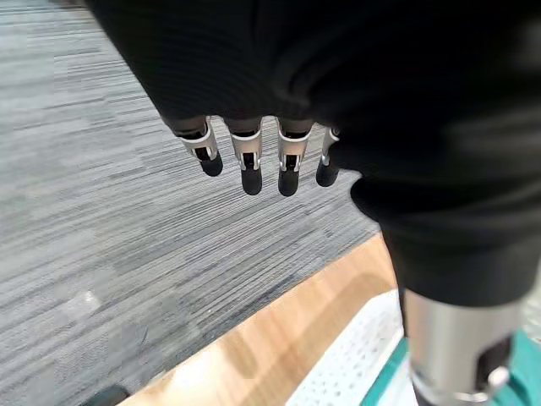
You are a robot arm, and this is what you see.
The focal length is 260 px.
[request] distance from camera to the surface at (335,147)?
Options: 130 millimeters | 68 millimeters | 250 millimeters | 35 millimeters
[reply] 68 millimeters
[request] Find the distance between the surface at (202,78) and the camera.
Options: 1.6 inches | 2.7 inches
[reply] 2.7 inches
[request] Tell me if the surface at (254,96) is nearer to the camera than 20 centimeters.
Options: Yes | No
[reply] Yes
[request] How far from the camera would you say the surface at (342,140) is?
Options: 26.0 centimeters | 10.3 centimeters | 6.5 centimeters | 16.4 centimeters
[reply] 6.5 centimeters
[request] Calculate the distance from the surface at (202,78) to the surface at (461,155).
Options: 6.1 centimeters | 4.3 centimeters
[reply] 6.1 centimeters
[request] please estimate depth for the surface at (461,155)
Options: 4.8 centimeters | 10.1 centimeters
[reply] 4.8 centimeters
